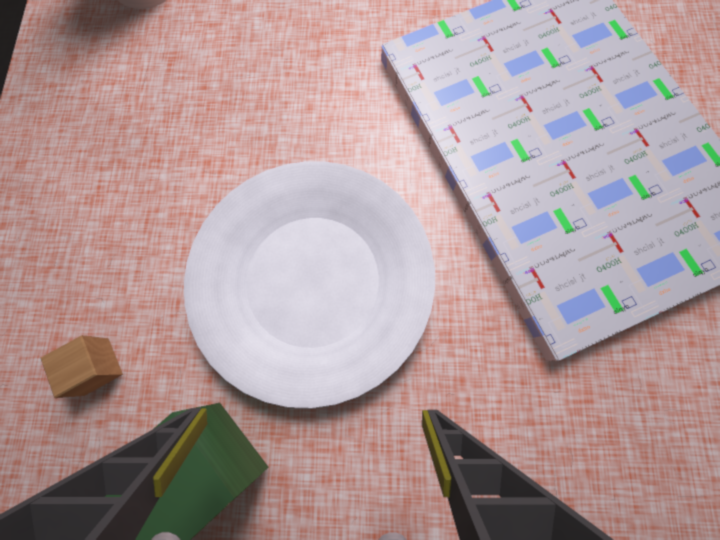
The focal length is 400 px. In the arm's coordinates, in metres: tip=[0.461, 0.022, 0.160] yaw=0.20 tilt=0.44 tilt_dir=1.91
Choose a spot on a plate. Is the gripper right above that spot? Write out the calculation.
Plate: pixel (309, 284)
Going straight down, the gripper lands at: (340, 397)
Offset right in the picture ≈ -0.021 m
Offset up in the picture ≈ 0.063 m
Picture right, in the arm's axes = (cos(yaw), sin(yaw)) = (cos(0.20), sin(0.20)) = (0.980, 0.199)
Picture up, in the arm's axes = (-sin(yaw), cos(yaw)) = (-0.199, 0.980)
Move = offset right · picture right + offset up · picture up = -0.021 · (0.980, 0.199) + 0.063 · (-0.199, 0.980) = (-0.033, 0.058) m
New position = tip + move = (0.461, 0.022) + (-0.033, 0.058) = (0.428, 0.080) m
Length of the move = √((-0.033)² + 0.058²) = 0.067 m
Lined up (within 0.02 m)? 0.067 ≥ 0.02, so no
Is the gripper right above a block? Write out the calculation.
Block: pixel (205, 478)
Going straight down, the gripper lands at: (340, 397)
Offset right in the picture ≈ -0.053 m
Offset up in the picture ≈ -0.030 m
Picture right, in the arm's axes = (cos(yaw), sin(yaw)) = (cos(0.20), sin(0.20)) = (0.980, 0.199)
Picture up, in the arm's axes = (-sin(yaw), cos(yaw)) = (-0.199, 0.980)
Move = offset right · picture right + offset up · picture up = -0.053 · (0.980, 0.199) + (-0.030) · (-0.199, 0.980) = (-0.046, -0.040) m
New position = tip + move = (0.461, 0.022) + (-0.046, -0.040) = (0.415, -0.018) m
Length of the move = √((-0.046)² + (-0.040)²) = 0.061 m
Lined up (within 0.02 m)? 0.061 ≥ 0.02, so no
